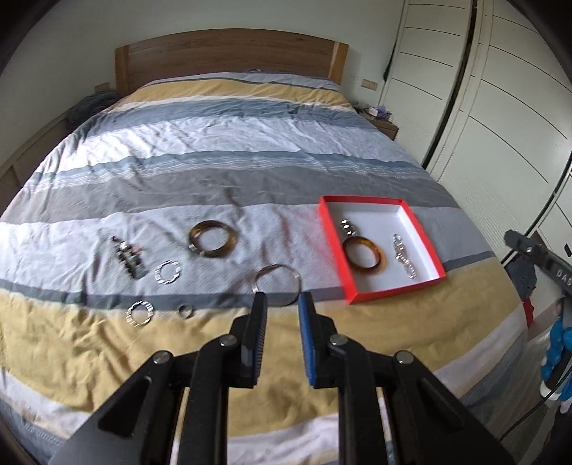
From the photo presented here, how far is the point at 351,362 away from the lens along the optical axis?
6.5cm

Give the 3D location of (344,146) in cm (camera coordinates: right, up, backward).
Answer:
(21.7, 33.1, -70.3)

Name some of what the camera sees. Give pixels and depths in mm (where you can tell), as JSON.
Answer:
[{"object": "amber bangle", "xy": [365, 253]}, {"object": "red box", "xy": [396, 289], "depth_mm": 299}, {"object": "silver hoop", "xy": [276, 284]}, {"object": "silver chain", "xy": [403, 255]}]

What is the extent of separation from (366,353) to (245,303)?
243 mm

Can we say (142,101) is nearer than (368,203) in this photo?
No

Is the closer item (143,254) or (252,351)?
(252,351)

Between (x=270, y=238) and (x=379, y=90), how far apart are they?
2.105m

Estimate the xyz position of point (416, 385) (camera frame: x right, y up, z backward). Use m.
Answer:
(0.044, -0.048, -0.051)

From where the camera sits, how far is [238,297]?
294 millimetres

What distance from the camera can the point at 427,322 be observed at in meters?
0.292

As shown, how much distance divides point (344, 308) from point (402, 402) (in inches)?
10.62

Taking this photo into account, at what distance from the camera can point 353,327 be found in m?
0.283

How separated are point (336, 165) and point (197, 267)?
18.34 inches

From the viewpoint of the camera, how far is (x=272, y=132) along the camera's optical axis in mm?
700

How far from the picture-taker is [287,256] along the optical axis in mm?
354

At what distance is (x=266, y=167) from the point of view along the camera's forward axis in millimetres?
526

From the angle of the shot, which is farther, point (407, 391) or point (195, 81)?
point (195, 81)

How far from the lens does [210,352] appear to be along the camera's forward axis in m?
0.071
